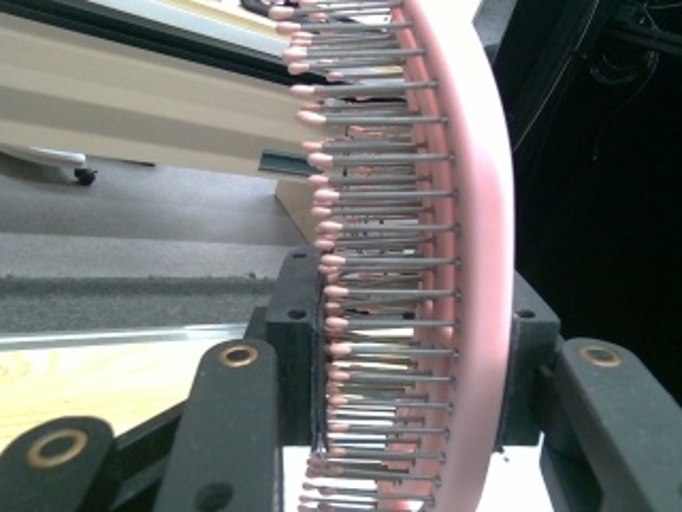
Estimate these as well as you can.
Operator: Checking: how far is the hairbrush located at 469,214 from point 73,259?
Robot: ~1.45 meters
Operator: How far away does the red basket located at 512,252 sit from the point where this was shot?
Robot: red basket not visible
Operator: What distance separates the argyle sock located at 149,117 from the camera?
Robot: argyle sock not found
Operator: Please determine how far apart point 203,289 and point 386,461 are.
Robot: ~1.37 meters
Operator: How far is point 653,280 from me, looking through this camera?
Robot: ~1.14 meters
